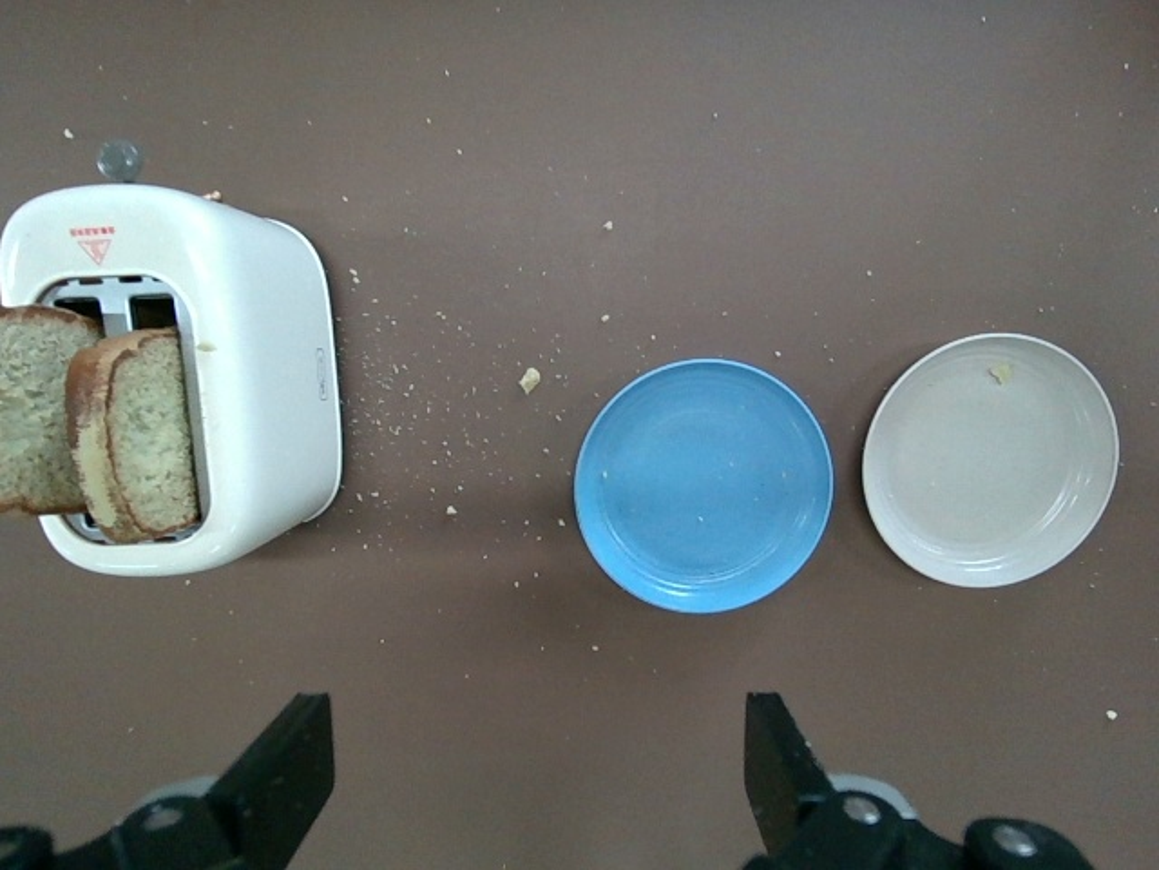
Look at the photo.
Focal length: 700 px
When the small red warning triangle is moved to the blue plate at (707, 466), does it go right or left in the photo?
A: right
B: left
-> A: right
Tell me whether the bread slice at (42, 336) is left or right of the blue plate at (707, 466) in the image.
A: left
B: right
-> A: left
Tell me whether the small red warning triangle has to head closer to the camera or farther from the camera to reach the blue plate at (707, 466).
A: closer
B: farther
-> B: farther
Does the blue plate at (707, 466) have a width below 40 cm?
A: No
B: Yes
-> B: Yes
For moving the blue plate at (707, 466) to the small red warning triangle, state the direction in the image: up or down.
A: down
B: up
-> B: up
Which is it for the blue plate at (707, 466) to reach the bread slice: farther from the camera, or closer to it?
A: farther
B: closer
-> B: closer
